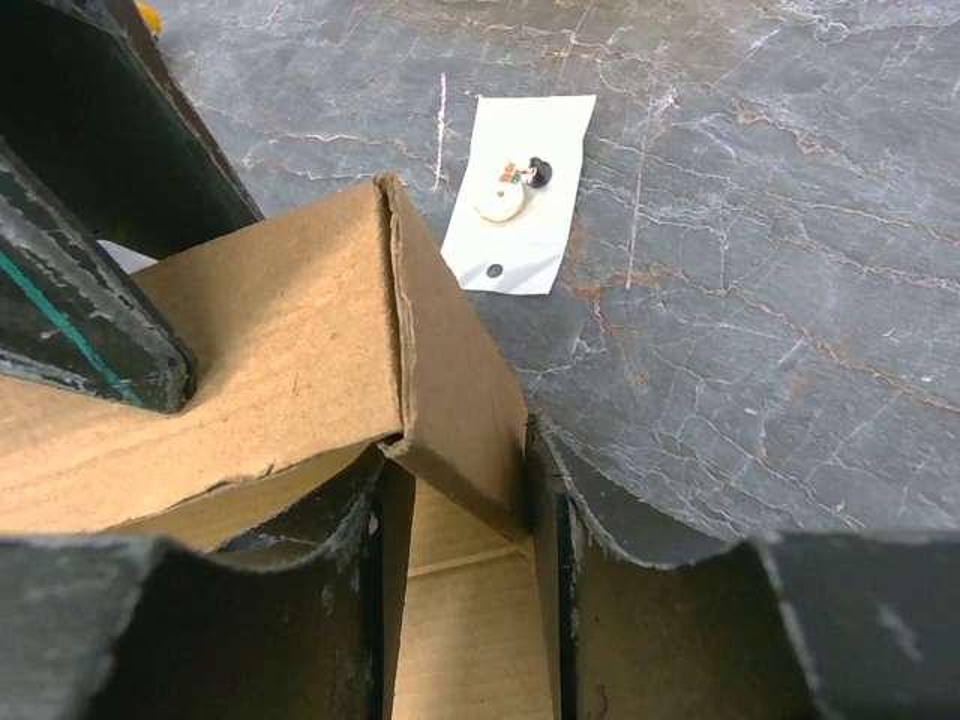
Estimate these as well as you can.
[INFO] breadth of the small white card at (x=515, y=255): 1.6 in.
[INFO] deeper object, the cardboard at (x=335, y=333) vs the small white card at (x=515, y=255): The small white card.
